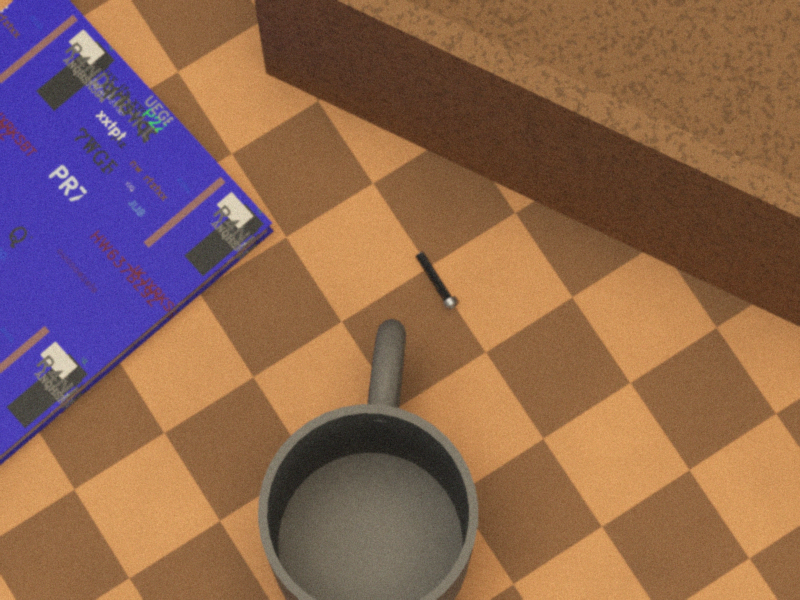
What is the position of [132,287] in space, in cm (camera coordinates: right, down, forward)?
(-9.7, -0.5, 88.8)

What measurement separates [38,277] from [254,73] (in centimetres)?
11.3

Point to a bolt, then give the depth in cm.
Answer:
(437, 282), 89.7 cm

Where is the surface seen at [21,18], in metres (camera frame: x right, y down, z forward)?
(-0.141, -0.105, 0.911)

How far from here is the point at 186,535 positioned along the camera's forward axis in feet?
2.889

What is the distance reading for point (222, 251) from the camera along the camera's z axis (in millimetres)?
891

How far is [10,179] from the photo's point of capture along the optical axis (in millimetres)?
897

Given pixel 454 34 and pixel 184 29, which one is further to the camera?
pixel 184 29

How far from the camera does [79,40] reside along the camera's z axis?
0.909 m

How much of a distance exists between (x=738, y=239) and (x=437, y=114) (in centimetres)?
11.6

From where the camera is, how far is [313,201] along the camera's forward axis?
2.981ft

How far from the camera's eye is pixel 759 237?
0.822 metres

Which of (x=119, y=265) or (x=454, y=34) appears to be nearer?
(x=454, y=34)

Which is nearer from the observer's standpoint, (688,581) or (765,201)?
(765,201)

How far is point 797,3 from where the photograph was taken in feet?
3.030

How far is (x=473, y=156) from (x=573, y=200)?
40 mm

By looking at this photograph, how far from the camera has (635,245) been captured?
901 millimetres

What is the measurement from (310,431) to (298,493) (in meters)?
0.080
